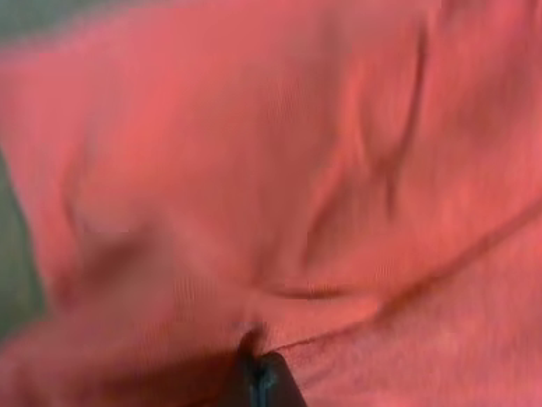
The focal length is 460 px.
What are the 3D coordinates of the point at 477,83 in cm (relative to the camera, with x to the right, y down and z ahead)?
(6.6, -3.8, 14.7)

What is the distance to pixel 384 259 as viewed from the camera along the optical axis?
5.18 inches

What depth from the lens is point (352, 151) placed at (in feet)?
0.467

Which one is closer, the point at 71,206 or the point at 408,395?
the point at 408,395

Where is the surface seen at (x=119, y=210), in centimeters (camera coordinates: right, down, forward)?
(-4.8, 0.2, 14.3)

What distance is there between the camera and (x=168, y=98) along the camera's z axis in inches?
6.05

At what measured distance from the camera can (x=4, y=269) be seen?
5.60 inches

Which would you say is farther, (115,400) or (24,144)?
(24,144)

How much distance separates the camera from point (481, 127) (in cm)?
14.2

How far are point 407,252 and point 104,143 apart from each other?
0.337ft

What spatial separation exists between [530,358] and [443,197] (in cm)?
4.9

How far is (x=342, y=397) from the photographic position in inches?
4.83

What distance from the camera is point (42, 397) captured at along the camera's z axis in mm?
129

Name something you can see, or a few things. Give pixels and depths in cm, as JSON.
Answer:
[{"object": "cloth", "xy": [376, 174], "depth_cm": 14.0}]

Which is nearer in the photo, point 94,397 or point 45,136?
point 94,397

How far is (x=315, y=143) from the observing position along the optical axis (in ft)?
0.472

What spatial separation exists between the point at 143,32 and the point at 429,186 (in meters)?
0.111
